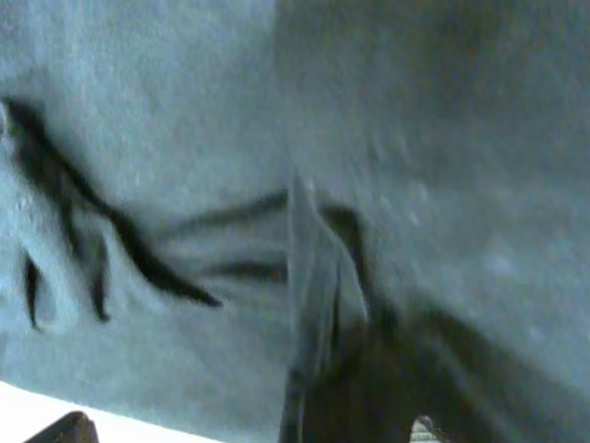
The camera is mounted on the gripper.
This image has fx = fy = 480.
### Please estimate how far the black cloth near 288,223 lies ahead of the gripper tips along its pointing axis.
[A] 6.3 centimetres
[B] 12.7 centimetres
[C] 3.1 centimetres
A

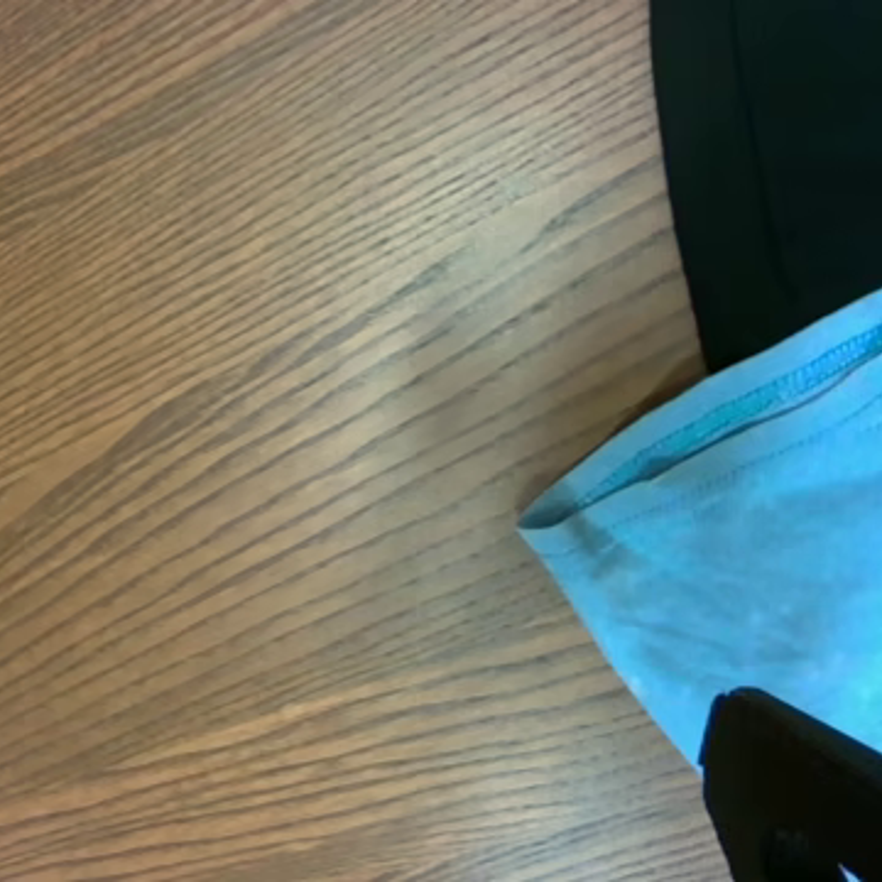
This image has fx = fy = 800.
### Please estimate how far the black cloth near 880,123 lies ahead of the gripper tips along its pointing axis.
[A] 25.1 centimetres
[B] 41.2 centimetres
[C] 15.3 centimetres
[D] 9.3 centimetres
C

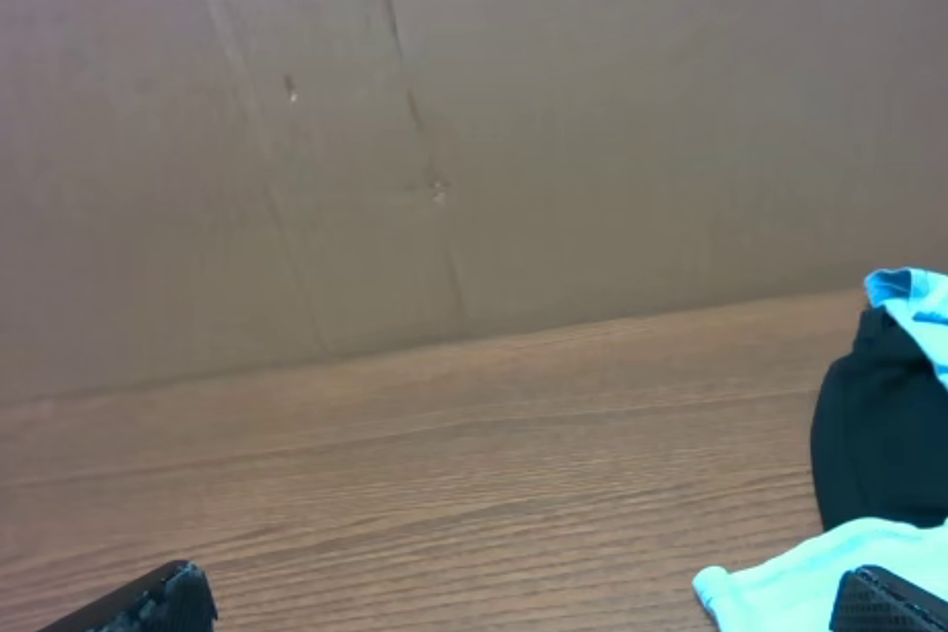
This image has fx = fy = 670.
### Please estimate how far the black cloth near 907,470 lies ahead of the gripper tips along its pointing axis.
[A] 12.4 centimetres
[B] 23.6 centimetres
B

